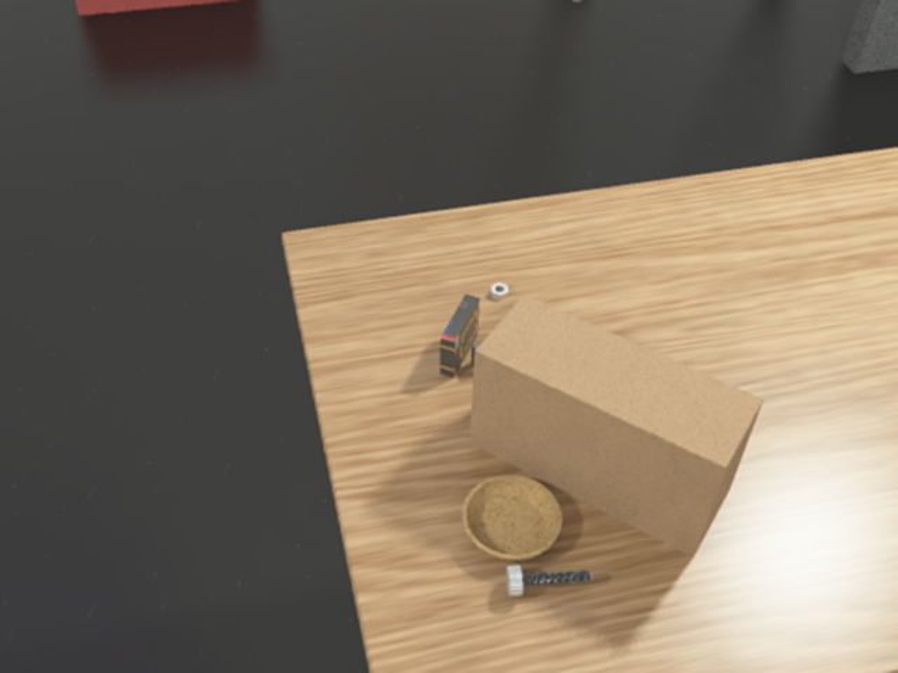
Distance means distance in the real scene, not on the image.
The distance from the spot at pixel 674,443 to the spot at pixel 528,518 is 0.19 meters.
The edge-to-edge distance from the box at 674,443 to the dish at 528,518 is 0.02 meters.
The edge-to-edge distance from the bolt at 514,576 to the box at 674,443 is 0.08 meters.
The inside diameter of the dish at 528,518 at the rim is 0.09 meters.
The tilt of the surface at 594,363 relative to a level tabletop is 0 degrees.
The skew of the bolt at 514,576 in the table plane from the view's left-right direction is 5 degrees.
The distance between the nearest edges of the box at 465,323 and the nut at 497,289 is 0.07 meters.
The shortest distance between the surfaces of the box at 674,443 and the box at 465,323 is 0.06 meters.
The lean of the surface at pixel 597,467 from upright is 0 degrees.
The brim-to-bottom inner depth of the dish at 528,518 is 0.02 meters.
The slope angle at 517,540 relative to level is 0 degrees.
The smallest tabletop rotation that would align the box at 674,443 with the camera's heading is 59 degrees.
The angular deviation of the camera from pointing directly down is 44 degrees.
